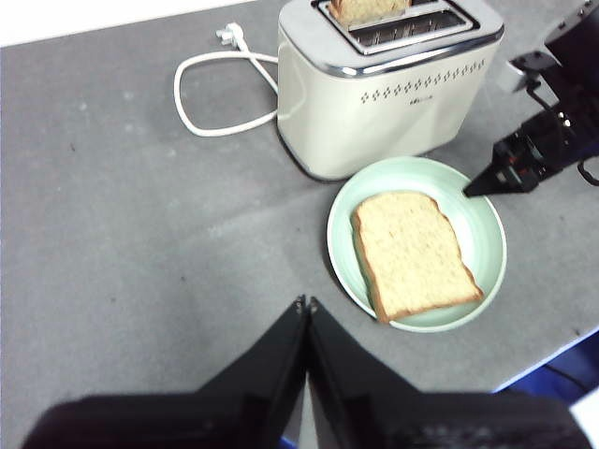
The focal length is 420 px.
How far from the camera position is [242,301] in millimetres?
464

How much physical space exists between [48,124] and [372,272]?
0.496m

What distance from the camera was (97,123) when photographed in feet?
2.001

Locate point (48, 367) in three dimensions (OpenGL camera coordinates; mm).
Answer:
(-249, -138, -412)

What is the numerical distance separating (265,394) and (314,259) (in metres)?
0.422

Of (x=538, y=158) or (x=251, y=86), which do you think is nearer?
(x=538, y=158)

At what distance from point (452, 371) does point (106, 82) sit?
2.072ft

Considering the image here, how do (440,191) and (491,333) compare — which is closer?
(491,333)

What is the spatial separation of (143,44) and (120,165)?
0.281 m

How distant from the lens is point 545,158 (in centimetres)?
41.4

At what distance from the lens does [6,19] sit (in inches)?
26.34

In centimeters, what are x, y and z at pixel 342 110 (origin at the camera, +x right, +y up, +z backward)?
(3.8, 12.2, -45.4)

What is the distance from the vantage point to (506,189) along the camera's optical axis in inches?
18.53

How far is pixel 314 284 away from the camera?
0.480m

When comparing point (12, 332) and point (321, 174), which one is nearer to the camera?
point (12, 332)

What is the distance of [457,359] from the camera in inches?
17.37

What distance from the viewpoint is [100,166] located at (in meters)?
0.562

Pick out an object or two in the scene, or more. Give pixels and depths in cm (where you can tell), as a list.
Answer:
- toaster (374, 103): 45.5 cm
- plate (478, 233): 51.1 cm
- white cord (178, 90)
